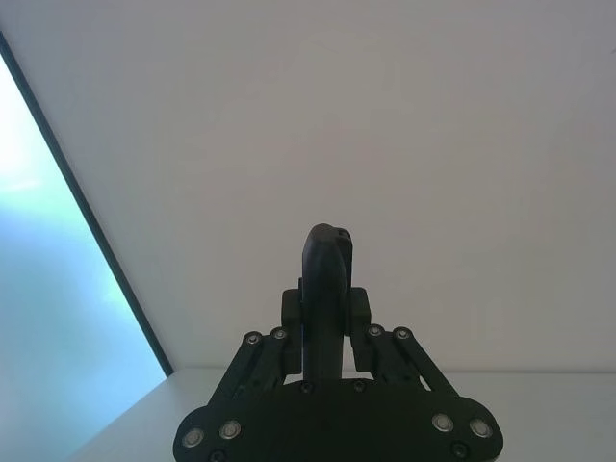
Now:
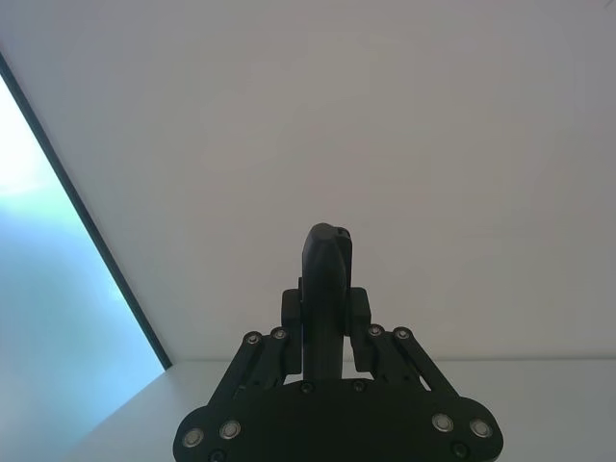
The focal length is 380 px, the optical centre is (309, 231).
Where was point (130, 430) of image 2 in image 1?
[130, 434]
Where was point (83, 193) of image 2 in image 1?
[87, 193]
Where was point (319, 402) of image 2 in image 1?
on the gripper
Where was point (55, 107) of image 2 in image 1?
[64, 105]
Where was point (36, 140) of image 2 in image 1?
[41, 136]
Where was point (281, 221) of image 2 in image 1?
[295, 231]
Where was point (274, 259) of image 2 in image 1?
[285, 267]
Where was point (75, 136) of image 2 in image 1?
[83, 135]
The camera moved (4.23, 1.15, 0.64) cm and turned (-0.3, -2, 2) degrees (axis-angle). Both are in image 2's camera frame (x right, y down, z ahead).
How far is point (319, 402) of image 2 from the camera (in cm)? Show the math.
Match in image 1: it moves with the camera, so can't triangulate
Estimated depth ≈ 10.8 cm
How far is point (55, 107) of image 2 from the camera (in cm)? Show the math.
Match in image 1: (64, 105)
Lens distortion: small
Without the rotation = (64, 105) rotated by (0.3, 2, -2) degrees = (78, 114)
Shift in x = 78 - 55 = 23 px
Pixels from centre = 78 - 309 = -231 px
Depth = (focal length * move right - pixels from centre * move ahead) / shift = (380 * 4.23 - (-231) * 0.64) / 23 = (1607.4 - (-147.84)) / 23 = 1755.24 / 23 = 76.3 cm
